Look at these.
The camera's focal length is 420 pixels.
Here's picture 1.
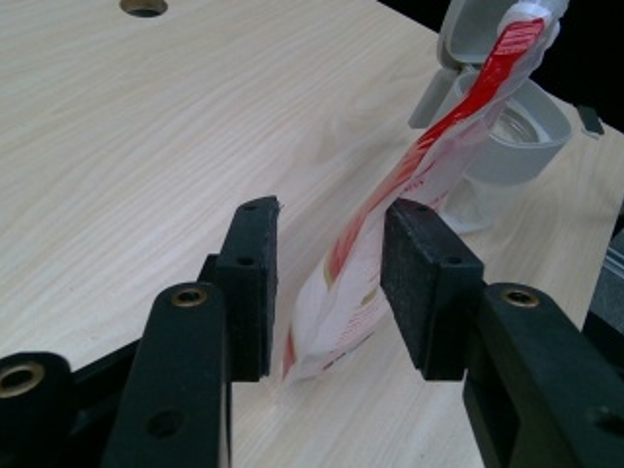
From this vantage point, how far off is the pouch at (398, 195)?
~12.3 cm
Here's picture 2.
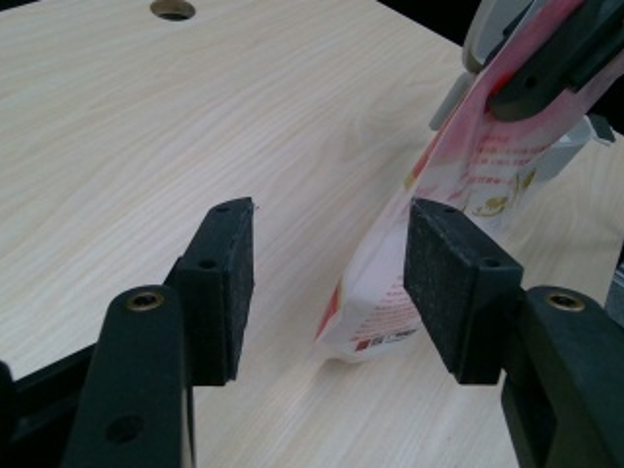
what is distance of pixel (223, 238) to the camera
~8.9 cm
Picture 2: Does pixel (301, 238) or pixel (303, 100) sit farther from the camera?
pixel (303, 100)
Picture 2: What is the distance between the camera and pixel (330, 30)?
~51.6 cm
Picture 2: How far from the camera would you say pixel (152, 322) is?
~6.7 cm
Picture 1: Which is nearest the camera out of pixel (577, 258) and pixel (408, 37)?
pixel (577, 258)
